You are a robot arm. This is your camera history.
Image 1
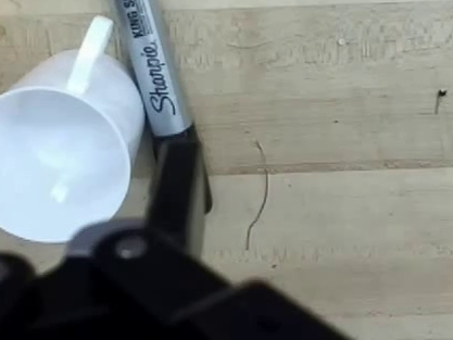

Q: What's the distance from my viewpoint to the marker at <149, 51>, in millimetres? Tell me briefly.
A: Looks like 393 millimeters.
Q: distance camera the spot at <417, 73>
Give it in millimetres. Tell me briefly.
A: Looks like 413 millimeters.
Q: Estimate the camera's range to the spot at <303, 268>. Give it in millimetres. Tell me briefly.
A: 460 millimeters from the camera.
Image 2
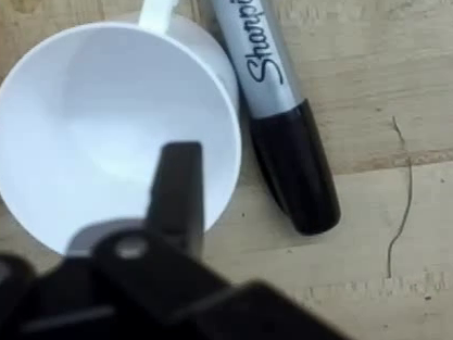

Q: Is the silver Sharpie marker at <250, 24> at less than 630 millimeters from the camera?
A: yes
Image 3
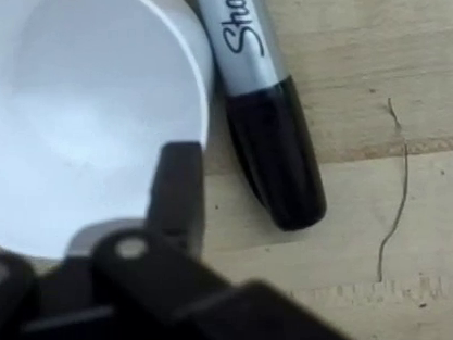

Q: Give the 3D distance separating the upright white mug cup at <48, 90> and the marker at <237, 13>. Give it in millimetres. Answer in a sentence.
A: It comes to 69 millimeters.
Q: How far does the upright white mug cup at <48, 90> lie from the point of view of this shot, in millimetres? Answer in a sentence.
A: It's 266 millimeters away.
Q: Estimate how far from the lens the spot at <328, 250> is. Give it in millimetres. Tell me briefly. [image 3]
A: About 288 millimeters from the camera.
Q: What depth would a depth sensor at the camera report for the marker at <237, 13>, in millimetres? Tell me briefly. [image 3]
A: 246 millimeters.
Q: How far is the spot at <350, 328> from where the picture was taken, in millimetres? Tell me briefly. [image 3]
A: Looks like 296 millimeters.
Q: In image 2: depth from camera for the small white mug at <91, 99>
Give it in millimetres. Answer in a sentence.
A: The depth is 299 millimeters.
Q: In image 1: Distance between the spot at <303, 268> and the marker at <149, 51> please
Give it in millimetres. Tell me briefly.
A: 156 millimeters
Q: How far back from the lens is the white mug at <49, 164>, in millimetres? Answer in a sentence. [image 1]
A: The depth is 350 millimeters.
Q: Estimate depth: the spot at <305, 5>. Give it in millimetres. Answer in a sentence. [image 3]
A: Its depth is about 265 millimeters.
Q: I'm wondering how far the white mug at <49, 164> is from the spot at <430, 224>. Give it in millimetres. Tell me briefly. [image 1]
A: 216 millimeters or so.
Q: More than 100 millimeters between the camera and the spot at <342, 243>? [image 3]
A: yes
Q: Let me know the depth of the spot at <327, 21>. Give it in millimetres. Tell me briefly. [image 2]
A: Estimated at 299 millimeters.
